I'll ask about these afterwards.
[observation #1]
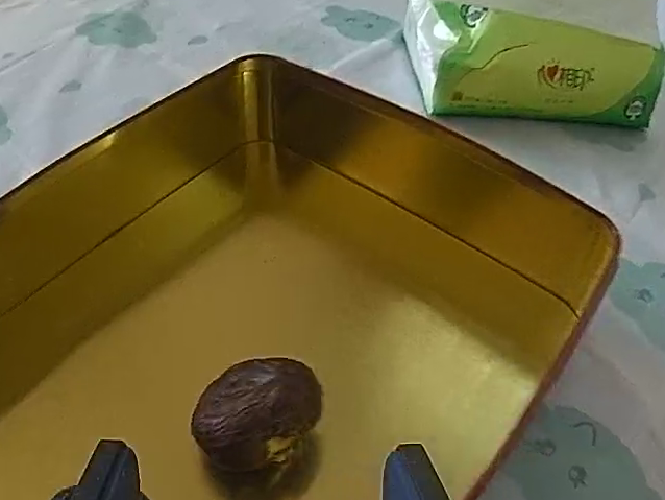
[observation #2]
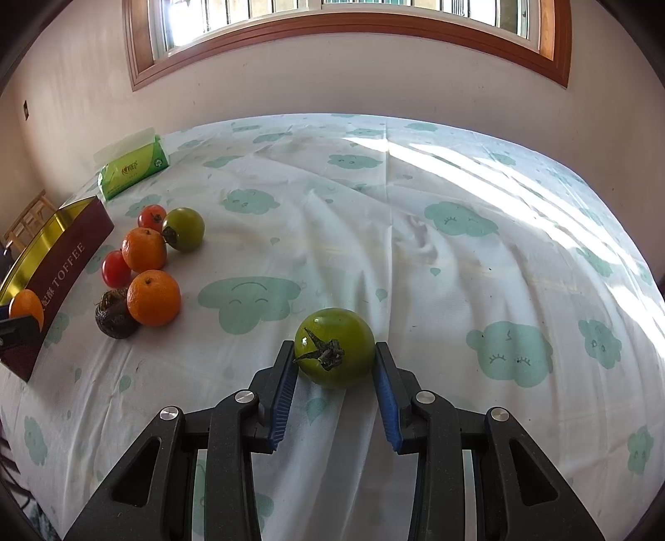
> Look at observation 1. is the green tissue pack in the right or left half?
Right
